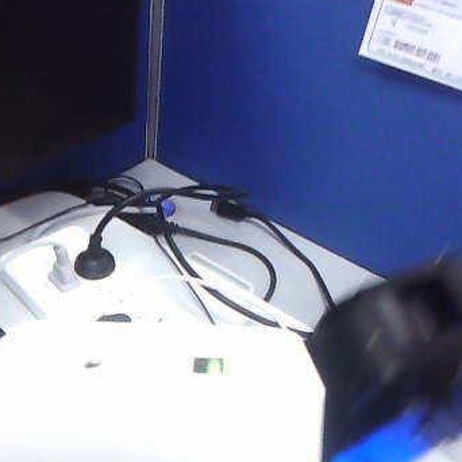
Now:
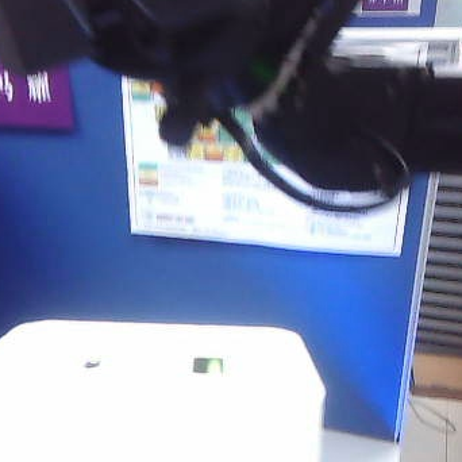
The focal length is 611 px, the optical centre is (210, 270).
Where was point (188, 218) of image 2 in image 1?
[433, 53]
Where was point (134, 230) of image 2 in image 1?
[362, 52]
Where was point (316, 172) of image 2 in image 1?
moved
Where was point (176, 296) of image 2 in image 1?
[380, 142]
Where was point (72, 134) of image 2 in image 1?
out of view
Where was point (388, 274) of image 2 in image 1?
out of view
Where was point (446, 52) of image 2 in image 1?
out of view
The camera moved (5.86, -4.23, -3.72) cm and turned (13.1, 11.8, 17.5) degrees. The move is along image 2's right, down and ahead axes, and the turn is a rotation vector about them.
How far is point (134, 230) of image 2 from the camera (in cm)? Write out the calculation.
In image 1: (362, 52)
Lens distortion: small
With the camera's turn undone = (362, 52) rotated by (-13.1, -11.8, -17.5) degrees = (183, 187)
Disparity in x = 183 - 134 = 49 px
Pixels from centre = 183 - 210 = -27 px
Depth = (focal length × move right - pixels from centre × move ahead) / disparity = (611 × 5.86 - (-27) × (-3.72)) / 49 = (3580.46 - 100.44) / 49 = 3480.02 / 49 = 71.0 cm
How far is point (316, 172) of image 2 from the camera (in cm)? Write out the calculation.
In image 1: it moved, so can't triangulate
Depth ≈ 28.2 cm
